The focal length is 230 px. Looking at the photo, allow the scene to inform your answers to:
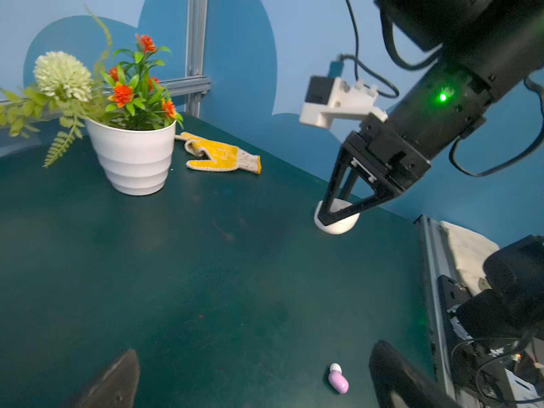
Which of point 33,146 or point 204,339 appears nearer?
point 204,339

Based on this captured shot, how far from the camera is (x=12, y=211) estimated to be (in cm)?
28.5

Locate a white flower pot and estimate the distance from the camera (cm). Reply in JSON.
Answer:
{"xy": [134, 158], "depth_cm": 32.7}

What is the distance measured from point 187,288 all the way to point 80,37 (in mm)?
469

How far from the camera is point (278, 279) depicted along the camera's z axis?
339mm

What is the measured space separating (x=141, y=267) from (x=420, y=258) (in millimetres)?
518

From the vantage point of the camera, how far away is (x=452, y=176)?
577 mm

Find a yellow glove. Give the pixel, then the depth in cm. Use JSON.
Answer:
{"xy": [221, 156], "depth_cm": 53.7}

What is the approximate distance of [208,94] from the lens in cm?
70.3

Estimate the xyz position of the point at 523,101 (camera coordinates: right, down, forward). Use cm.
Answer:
(45.4, -17.2, 48.9)

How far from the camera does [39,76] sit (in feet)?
0.889

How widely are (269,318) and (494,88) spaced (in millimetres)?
285

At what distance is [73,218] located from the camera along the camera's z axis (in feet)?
1.007

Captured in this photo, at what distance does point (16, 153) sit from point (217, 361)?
0.479 m

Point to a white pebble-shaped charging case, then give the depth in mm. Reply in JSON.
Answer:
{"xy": [338, 223], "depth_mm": 266}

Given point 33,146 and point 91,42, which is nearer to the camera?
point 33,146

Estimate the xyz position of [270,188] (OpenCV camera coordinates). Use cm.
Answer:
(-0.6, -2.9, 52.2)

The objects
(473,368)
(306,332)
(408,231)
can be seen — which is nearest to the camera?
(306,332)

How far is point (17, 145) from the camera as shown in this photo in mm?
372

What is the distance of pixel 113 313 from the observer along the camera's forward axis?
0.232 m
